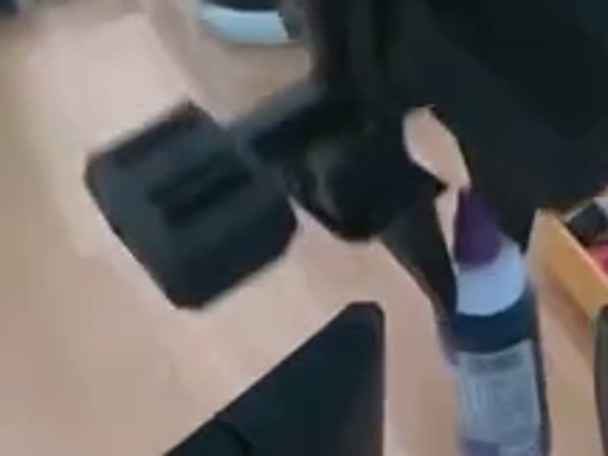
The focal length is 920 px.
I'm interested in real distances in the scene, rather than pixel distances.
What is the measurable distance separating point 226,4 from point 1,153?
6.04 inches

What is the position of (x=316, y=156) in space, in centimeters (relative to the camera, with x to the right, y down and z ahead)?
(0.4, -1.7, 22.1)

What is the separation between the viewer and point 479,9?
183 millimetres

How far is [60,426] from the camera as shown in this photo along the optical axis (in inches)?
16.41

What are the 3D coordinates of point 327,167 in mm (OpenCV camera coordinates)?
(6, -15, 219)

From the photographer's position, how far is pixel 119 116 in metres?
0.55

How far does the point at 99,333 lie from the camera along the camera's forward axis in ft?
1.47

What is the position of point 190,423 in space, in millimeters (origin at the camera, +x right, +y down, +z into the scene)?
(-48, 85, 410)

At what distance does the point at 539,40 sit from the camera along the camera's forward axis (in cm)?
17.6

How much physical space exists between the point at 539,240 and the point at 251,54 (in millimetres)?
224

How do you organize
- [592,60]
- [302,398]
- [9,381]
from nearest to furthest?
[302,398]
[592,60]
[9,381]

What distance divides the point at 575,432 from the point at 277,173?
23.3 cm

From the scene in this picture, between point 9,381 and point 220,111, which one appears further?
point 220,111

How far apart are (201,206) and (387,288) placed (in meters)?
0.26

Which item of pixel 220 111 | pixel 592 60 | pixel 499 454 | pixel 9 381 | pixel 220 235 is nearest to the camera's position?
pixel 592 60

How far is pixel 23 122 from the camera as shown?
55.5 cm

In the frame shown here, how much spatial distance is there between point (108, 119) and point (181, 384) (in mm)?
191

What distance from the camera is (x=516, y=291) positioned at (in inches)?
11.19

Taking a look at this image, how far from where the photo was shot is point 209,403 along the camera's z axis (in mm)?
415

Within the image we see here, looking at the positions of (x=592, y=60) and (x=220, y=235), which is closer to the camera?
(x=592, y=60)

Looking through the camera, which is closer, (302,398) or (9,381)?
(302,398)

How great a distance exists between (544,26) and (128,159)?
10.1 centimetres

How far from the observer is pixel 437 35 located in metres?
0.19
